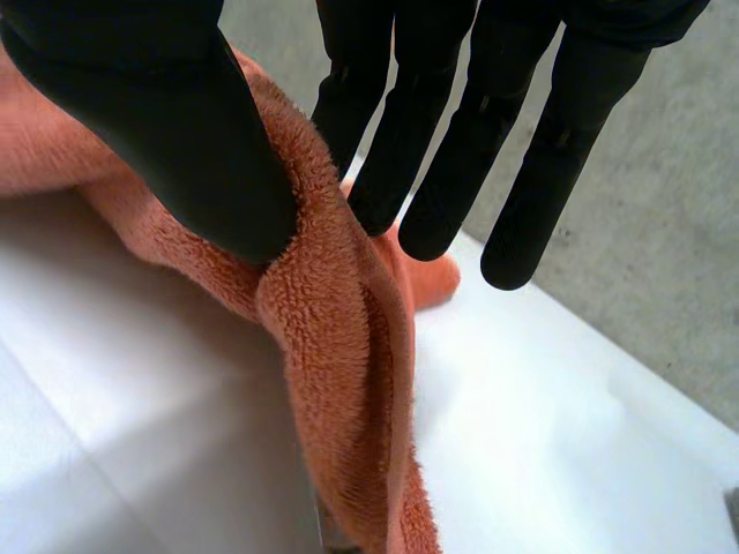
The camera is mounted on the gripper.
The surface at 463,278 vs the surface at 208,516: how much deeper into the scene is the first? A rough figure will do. 0.32 m
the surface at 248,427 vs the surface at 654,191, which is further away The surface at 654,191
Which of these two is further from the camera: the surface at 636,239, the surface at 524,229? The surface at 636,239
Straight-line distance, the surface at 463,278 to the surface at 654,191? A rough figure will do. 0.26 m
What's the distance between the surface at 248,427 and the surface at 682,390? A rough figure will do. 0.56 m
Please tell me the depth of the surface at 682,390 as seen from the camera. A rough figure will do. 0.53 m
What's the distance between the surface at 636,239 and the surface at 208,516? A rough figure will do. 0.55 m
